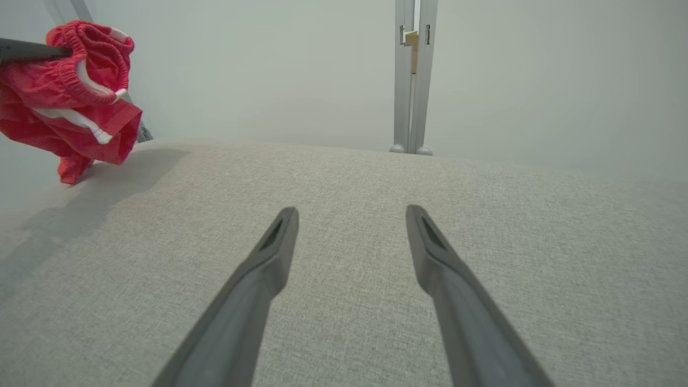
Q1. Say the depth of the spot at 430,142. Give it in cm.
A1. 65.6

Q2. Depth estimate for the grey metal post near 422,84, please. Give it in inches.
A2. 23.1

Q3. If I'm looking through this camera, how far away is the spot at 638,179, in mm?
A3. 299

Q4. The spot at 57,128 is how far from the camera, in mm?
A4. 304

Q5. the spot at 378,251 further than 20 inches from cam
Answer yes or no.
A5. No.

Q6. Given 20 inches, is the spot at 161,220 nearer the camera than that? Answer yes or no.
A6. Yes.

